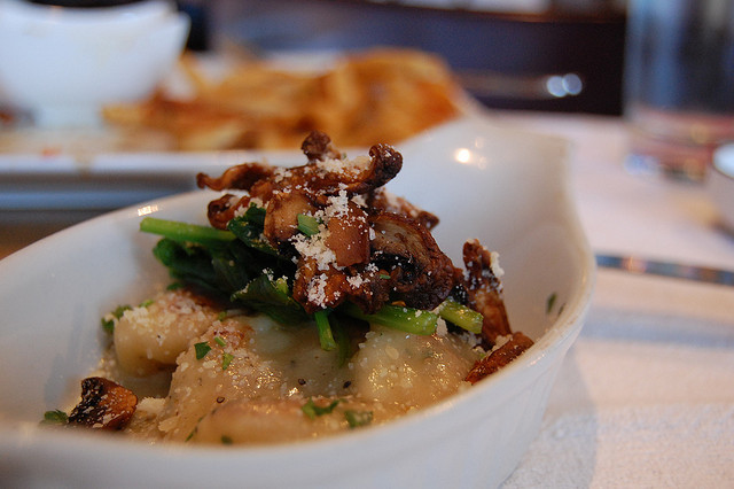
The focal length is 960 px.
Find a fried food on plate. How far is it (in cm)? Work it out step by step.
Pixel: (301, 103)
Edge pixels: (108, 121), (455, 90)
Size in pixels = √((455 - 108)² + (121 - 90)²) = 348 px
Actual size ≈ 17.5 cm
Distance = focal length · actual size / size in pixels = 960 · 17.5 / 348 = 48.3 cm
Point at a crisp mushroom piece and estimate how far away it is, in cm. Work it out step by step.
Pixel: (103, 404)
Edge pixels: (71, 411), (137, 401)
Size in pixels = √((137 - 71)² + (411 - 401)²) = 67 px
Actual size ≈ 1.5 cm
Distance = focal length · actual size / size in pixels = 960 · 1.5 / 67 = 21.5 cm
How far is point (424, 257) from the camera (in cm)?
20.9
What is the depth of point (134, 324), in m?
0.226
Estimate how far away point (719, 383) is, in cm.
26.2
